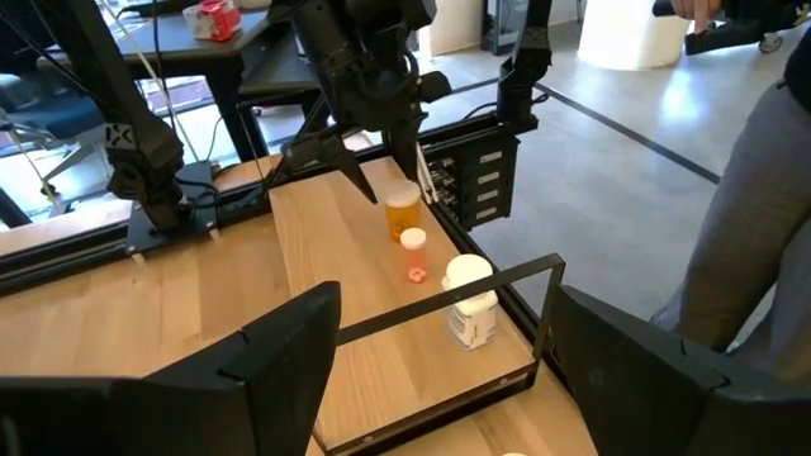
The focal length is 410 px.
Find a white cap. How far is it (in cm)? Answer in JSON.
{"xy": [403, 189], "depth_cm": 48.1}
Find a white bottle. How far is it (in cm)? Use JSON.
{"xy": [472, 314], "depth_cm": 35.4}
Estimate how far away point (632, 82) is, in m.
2.827
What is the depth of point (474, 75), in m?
3.086
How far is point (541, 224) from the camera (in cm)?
178.8
